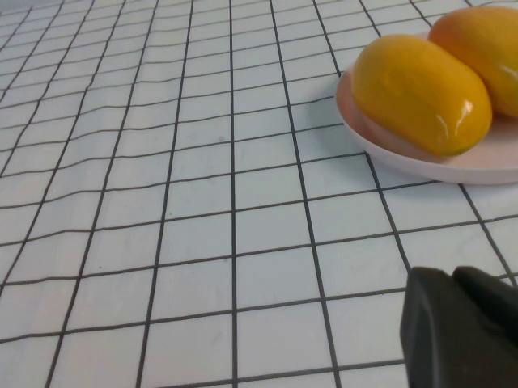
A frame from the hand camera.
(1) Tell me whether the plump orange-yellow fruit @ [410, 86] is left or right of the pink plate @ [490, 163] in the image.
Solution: Left
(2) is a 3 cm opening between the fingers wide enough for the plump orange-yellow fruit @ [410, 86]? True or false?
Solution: False
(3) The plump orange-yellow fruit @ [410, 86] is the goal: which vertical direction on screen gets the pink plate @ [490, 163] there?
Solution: Up
